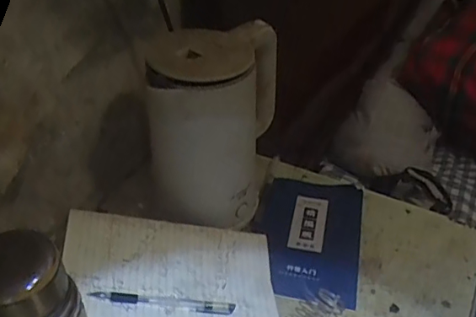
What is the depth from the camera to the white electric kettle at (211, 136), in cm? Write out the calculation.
Edge pixels: (213, 30), (213, 227)
Physical size across the view ≈ 25.0 cm
Size in the image = 227 - 30 = 197 px
Focal length ≈ 510 px
Depth = focal length × physical size / size in the image = 510 × 25.0 / 197 = 64.7 cm
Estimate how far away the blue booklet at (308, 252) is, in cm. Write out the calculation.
Edge pixels: (305, 182), (305, 300)
Physical size across the view ≈ 15.9 cm
Size in the image = 300 - 182 = 118 px
Depth = focal length × physical size / size in the image = 510 × 15.9 / 118 = 68.7 cm
